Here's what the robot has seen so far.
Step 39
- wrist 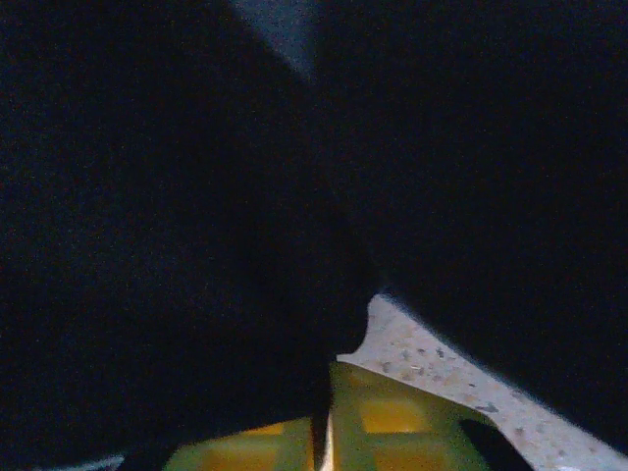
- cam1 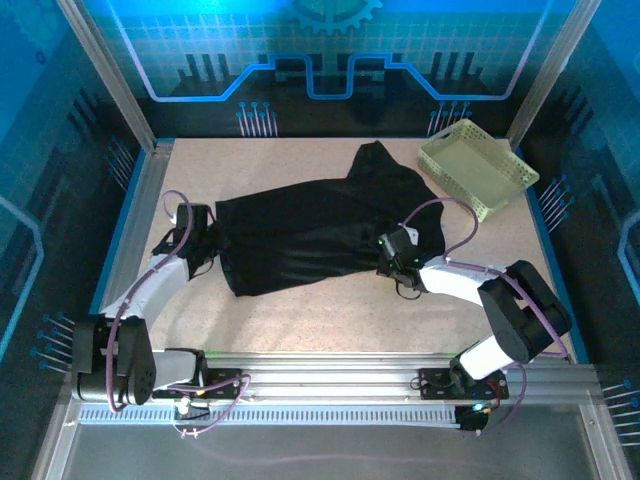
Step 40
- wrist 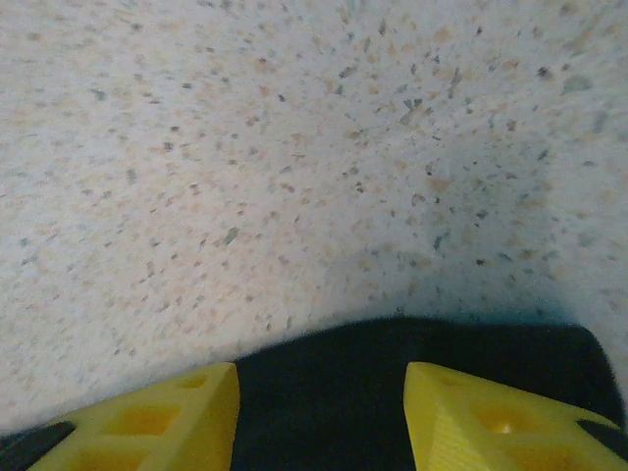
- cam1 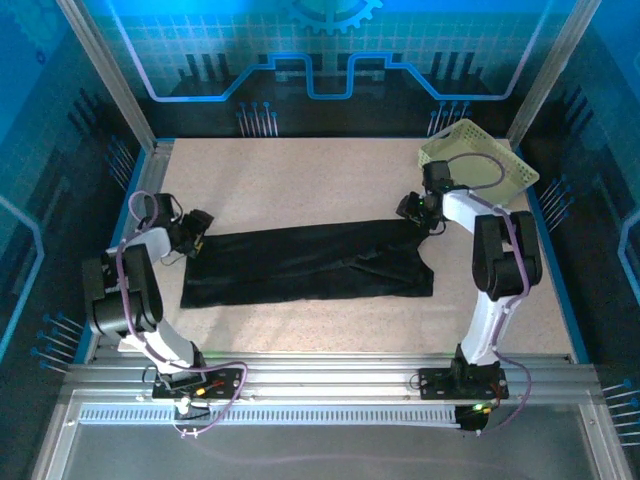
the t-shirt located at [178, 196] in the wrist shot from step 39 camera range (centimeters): 11.4
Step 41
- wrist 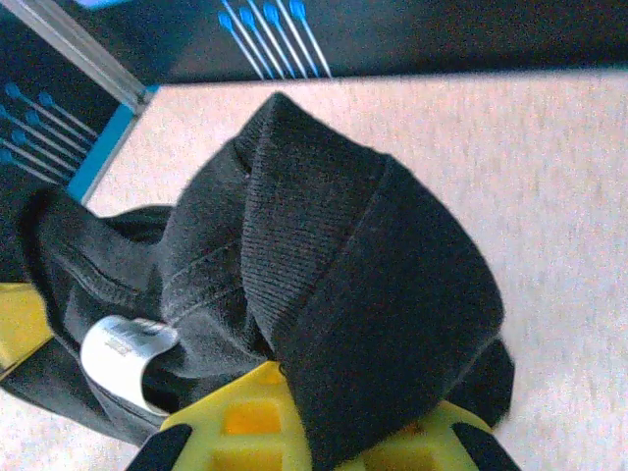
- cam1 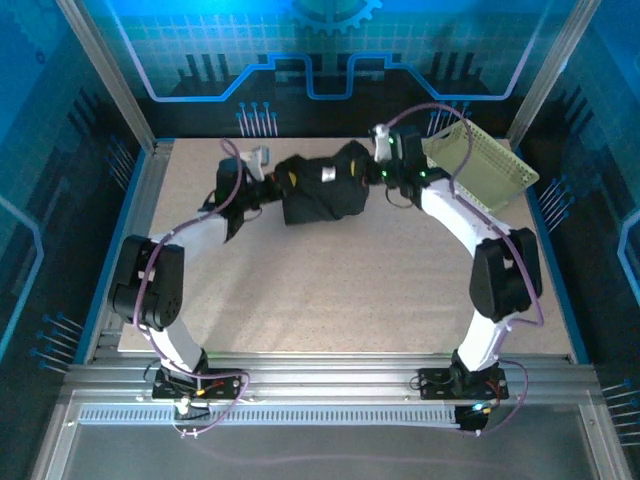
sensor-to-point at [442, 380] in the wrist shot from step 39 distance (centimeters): 10.0
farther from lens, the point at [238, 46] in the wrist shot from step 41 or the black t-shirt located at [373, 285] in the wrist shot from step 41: point at [238, 46] in the wrist shot from step 41
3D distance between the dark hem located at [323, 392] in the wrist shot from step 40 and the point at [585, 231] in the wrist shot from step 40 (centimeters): 8.1
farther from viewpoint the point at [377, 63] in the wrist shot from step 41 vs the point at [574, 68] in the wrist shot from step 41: point at [377, 63] in the wrist shot from step 41
